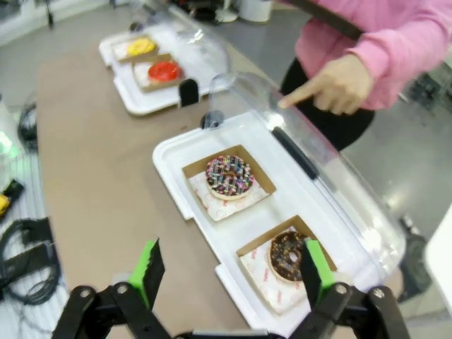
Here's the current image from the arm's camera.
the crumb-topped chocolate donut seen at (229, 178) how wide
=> My estimate is 9.2 centimeters.
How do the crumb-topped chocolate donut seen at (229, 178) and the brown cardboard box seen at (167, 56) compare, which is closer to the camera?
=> That would be the crumb-topped chocolate donut.
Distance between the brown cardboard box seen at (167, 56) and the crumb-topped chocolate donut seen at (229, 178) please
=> Around 47.0 centimeters, point to point.
